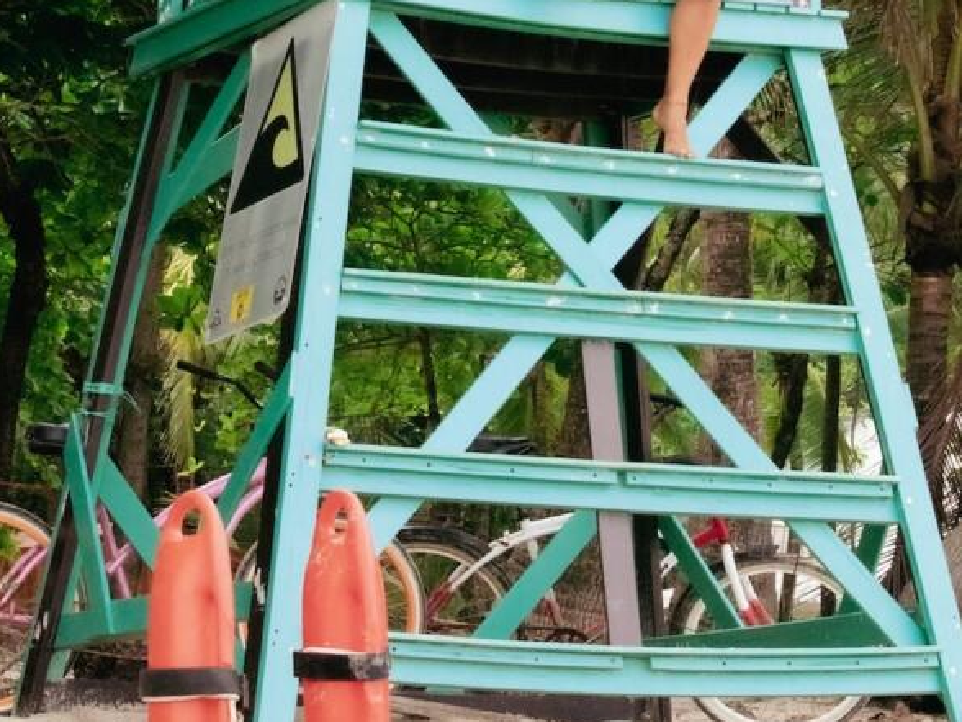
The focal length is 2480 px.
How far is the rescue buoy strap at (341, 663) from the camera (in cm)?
614.5
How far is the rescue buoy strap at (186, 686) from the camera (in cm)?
599.6
